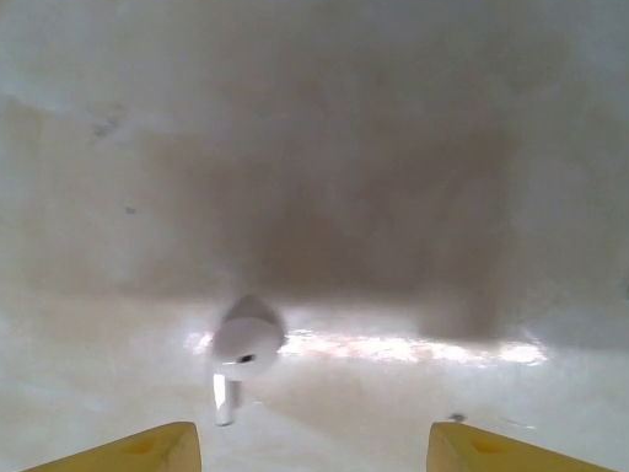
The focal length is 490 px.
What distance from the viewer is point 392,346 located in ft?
0.384

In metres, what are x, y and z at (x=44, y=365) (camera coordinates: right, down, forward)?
(-0.078, 0.037, 0.135)

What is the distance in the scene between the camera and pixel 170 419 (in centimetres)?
13.4

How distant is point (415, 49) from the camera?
0.098 m

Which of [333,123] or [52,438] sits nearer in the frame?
[333,123]

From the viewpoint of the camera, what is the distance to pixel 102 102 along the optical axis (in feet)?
0.365

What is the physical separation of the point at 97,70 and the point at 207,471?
0.364 feet

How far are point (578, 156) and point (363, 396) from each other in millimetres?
74

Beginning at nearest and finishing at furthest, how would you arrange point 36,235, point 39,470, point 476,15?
point 39,470
point 476,15
point 36,235

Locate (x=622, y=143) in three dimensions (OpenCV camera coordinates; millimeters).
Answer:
(61, -18, 97)

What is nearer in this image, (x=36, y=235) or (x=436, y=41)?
(x=436, y=41)

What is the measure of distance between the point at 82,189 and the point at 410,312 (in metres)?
0.085

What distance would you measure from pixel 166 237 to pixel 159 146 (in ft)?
0.072

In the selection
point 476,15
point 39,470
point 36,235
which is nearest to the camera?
point 39,470

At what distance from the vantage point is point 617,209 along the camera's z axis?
0.330 feet

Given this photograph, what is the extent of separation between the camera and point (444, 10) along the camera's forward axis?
0.314ft

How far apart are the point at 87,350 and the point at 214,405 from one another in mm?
38

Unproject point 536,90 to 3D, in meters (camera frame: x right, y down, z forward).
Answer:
(0.044, -0.029, 0.097)

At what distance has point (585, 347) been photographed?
0.110 meters

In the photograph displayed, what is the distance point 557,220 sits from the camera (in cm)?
10.3

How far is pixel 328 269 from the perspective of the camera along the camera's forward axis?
0.114 metres

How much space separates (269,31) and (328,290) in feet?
0.191

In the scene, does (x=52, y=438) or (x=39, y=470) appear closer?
(x=39, y=470)
